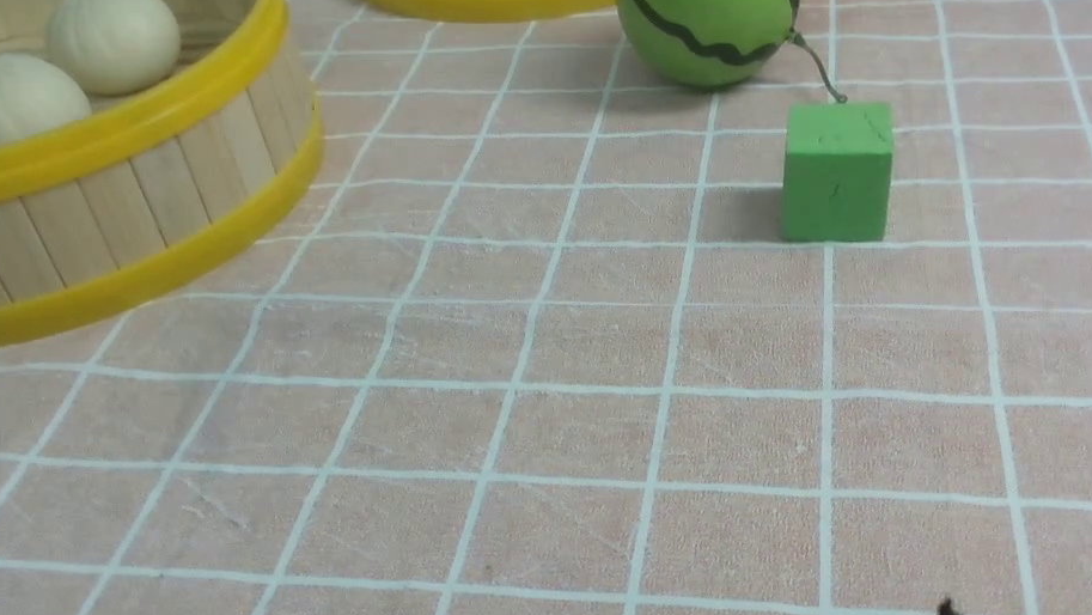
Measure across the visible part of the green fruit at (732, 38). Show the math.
True span: about 7.0 cm
Opposite edges: (626, 38), (793, 38)
Span in the image = 793 - 626 = 167 px
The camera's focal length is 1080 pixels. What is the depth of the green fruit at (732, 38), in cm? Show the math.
Distance = focal length * true span / span in the image = 1080 * 7.0 / 167 = 45.3 cm
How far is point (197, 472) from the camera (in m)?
0.33
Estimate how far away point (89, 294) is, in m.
0.39
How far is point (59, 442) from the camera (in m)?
0.35
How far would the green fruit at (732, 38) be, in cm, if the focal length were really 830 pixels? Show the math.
Distance = focal length * true span / span in the image = 830 * 7.0 / 167 = 34.8 cm
